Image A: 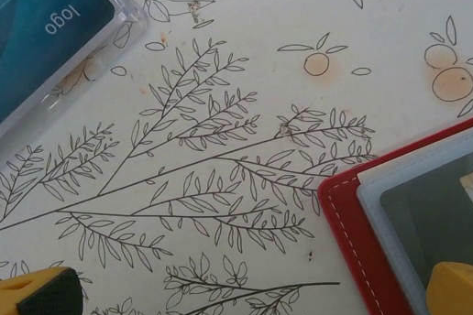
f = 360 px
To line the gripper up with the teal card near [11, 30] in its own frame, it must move 5.7 cm up.
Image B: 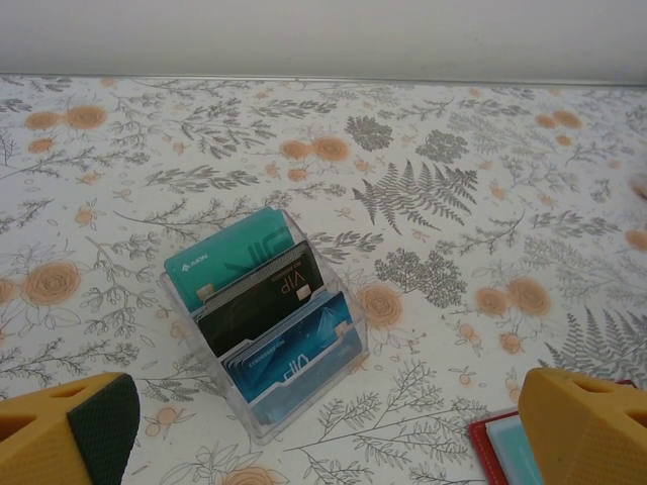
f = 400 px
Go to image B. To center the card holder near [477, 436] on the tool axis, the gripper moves 11.0 cm to the right and 17.4 cm down.
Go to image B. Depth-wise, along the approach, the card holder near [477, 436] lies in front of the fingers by 12.7 cm.
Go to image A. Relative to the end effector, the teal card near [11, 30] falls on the left.
